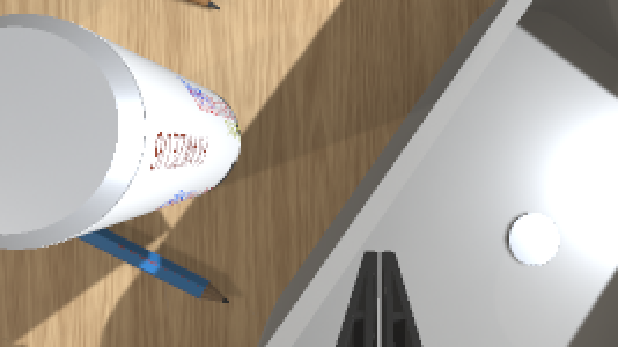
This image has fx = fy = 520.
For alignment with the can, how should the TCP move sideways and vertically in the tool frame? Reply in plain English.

Roughly 7.1 centimetres to the left and 5.4 centimetres up.

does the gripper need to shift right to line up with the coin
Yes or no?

yes

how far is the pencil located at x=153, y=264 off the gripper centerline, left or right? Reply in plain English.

Best guess: 10.1 centimetres to the left.

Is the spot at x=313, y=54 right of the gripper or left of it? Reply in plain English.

Left, as far as I can tell.

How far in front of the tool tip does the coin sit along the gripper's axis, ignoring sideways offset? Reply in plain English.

Approx. 8.3 centimetres.

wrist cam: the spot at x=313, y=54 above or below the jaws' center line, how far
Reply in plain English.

Offset is 1.7 centimetres up.

